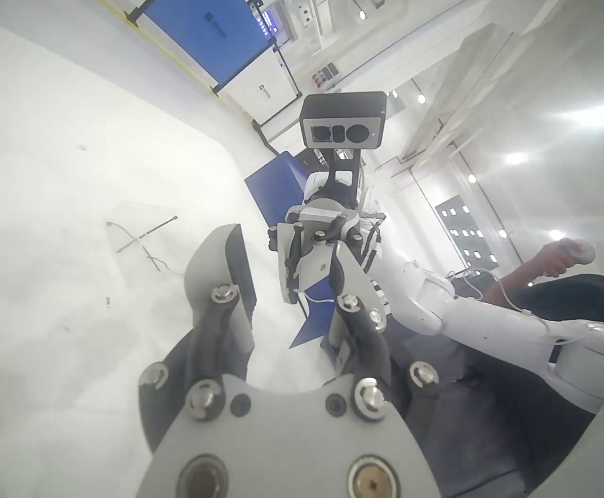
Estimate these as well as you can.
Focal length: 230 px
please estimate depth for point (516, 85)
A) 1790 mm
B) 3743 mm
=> B)
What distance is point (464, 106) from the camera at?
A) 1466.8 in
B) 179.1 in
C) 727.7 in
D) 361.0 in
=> B)
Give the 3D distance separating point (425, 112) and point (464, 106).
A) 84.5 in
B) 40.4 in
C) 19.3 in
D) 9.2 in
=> B)
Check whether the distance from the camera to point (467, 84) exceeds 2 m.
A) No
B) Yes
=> B)
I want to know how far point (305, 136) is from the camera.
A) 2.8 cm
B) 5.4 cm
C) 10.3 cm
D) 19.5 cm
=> D)
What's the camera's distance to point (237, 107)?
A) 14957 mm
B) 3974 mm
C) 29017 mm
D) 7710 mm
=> B)
